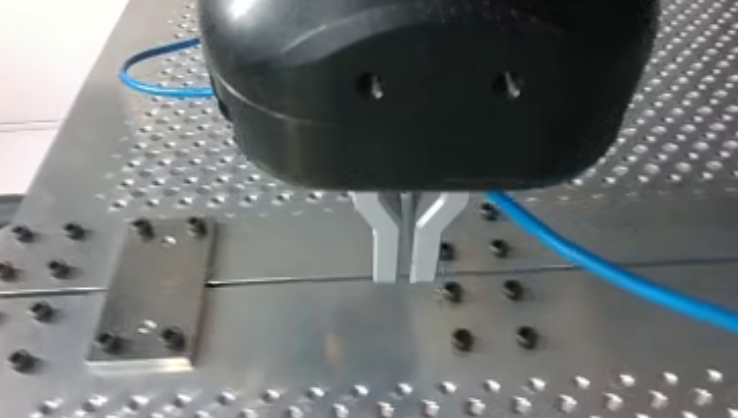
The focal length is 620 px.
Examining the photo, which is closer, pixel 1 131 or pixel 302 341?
pixel 302 341

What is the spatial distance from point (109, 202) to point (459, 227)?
0.214 m

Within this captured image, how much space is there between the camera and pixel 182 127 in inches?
17.35

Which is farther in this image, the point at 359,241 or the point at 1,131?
the point at 1,131

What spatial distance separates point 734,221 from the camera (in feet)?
1.164

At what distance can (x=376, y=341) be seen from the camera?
298 mm

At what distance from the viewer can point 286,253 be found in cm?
34.4

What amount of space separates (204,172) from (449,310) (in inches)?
7.47

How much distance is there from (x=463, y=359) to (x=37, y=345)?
0.682ft

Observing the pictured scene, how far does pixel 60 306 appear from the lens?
0.318 meters

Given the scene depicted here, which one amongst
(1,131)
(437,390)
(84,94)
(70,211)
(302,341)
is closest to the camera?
(437,390)

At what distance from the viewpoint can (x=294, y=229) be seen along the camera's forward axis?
359 mm

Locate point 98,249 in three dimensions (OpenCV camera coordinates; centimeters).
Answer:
(-15.3, 2.3, 35.0)

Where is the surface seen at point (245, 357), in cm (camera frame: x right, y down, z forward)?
(-5.9, 7.1, 29.3)

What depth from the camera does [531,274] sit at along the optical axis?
32.8 centimetres

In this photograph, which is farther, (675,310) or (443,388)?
(675,310)

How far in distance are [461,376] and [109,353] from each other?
16.7cm

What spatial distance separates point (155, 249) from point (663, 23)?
1.488 ft

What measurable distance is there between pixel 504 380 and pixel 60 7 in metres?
1.471

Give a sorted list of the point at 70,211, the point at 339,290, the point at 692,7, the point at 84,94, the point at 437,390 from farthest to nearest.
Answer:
the point at 692,7 → the point at 84,94 → the point at 70,211 → the point at 339,290 → the point at 437,390

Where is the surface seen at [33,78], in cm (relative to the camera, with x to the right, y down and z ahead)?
(-82.6, -32.1, 153.6)

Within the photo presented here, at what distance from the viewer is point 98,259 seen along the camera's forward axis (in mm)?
343

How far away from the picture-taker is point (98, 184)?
394mm
